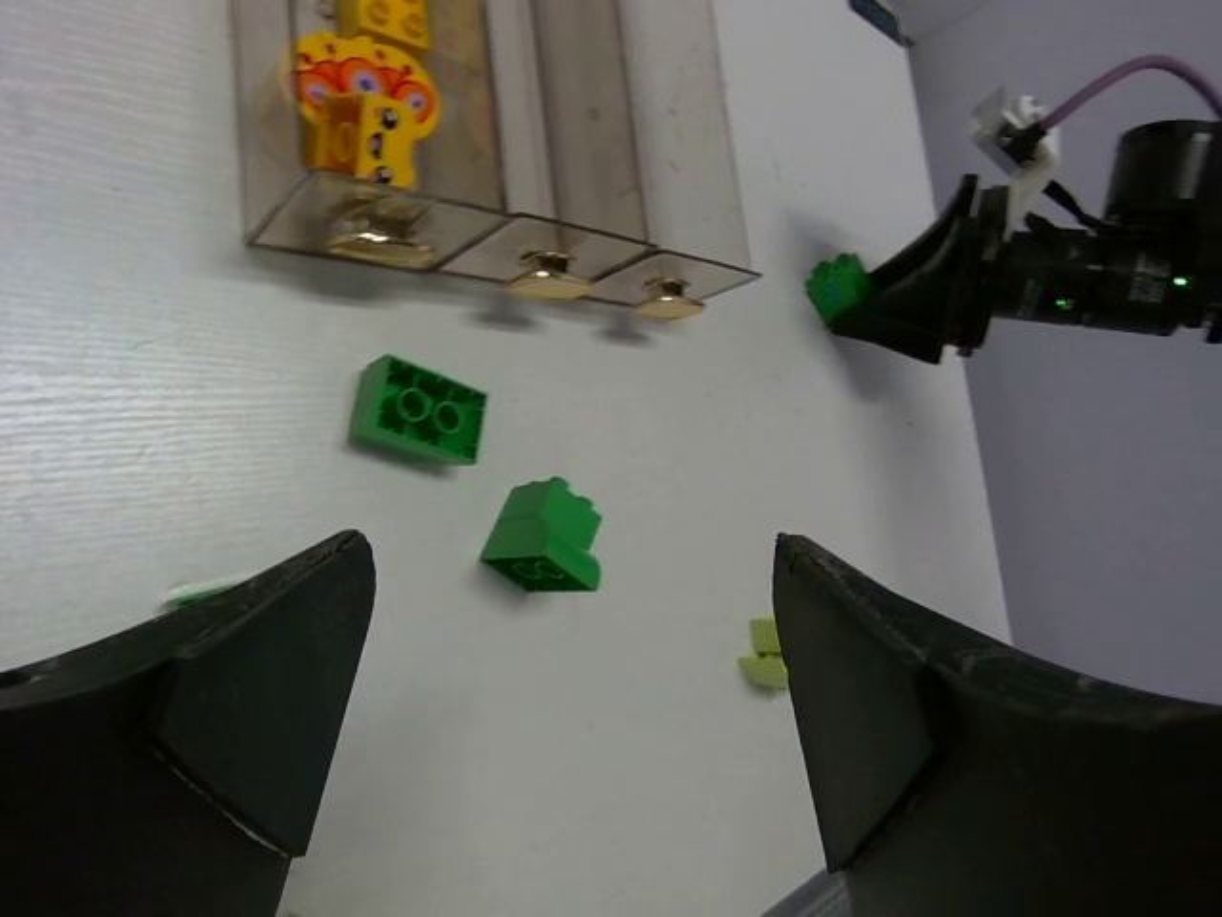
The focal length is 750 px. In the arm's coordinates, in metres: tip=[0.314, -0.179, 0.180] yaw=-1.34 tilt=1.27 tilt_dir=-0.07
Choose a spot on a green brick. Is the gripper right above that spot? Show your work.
Green brick: pixel (413, 411)
Where the gripper would land: (265, 599)
Offset right in the image ≈ 0.044 m
Offset up in the image ≈ 0.076 m
Image right, in the arm's axes = (cos(yaw), sin(yaw)) = (cos(-1.34), sin(-1.34)) = (0.229, -0.973)
Image up, in the arm's axes = (-sin(yaw), cos(yaw)) = (0.973, 0.229)
Move = offset right × image right + offset up × image up = 0.044 × (0.229, -0.973) + 0.076 × (0.973, 0.229) = (0.084, -0.025) m
New position = tip + move = (0.314, -0.179) + (0.084, -0.025) = (0.398, -0.204) m
Length of the move = √(0.084² + (-0.025)²) = 0.088 m
Lined up (within 0.02 m)? 0.088 ≥ 0.02, so no
